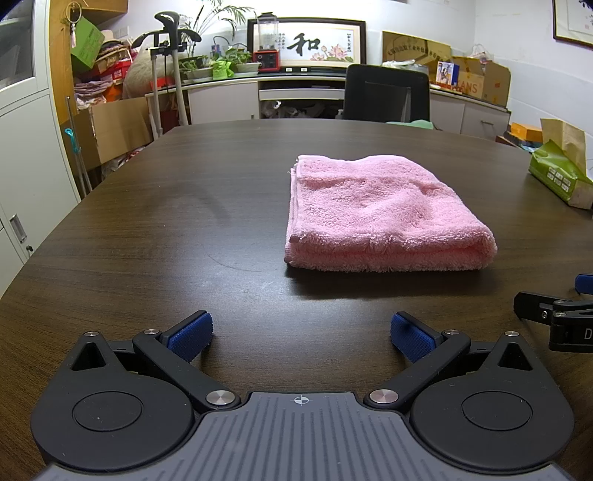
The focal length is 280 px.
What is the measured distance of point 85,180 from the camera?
95.1cm

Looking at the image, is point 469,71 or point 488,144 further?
point 469,71

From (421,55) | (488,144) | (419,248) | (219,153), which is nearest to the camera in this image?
(419,248)

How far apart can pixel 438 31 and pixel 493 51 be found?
470 millimetres

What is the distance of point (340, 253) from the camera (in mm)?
177

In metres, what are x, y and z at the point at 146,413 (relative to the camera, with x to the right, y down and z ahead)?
(-0.037, 0.039, 0.049)

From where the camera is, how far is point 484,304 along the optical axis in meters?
0.162

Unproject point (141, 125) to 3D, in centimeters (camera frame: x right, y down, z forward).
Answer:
(-99.7, -76.1, 135.6)

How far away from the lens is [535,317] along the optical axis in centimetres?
13.1

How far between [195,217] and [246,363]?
0.521ft

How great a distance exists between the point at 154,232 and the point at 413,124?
4.129 ft

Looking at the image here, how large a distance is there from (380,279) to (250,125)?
466 mm

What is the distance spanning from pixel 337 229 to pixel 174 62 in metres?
1.399

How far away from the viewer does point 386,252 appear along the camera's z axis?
17.5 centimetres

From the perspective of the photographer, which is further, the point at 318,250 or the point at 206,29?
the point at 206,29

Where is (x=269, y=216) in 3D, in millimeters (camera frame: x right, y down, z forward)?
(-31, -30, 243)

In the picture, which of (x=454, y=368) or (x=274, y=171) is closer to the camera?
(x=454, y=368)

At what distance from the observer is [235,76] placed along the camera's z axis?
1.343 m

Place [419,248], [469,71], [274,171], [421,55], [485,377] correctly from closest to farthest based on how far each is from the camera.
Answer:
[485,377]
[419,248]
[274,171]
[469,71]
[421,55]

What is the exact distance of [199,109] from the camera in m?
1.352

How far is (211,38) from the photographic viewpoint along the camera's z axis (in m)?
1.419

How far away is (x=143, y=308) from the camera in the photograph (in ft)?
0.517

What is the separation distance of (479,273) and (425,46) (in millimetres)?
2222
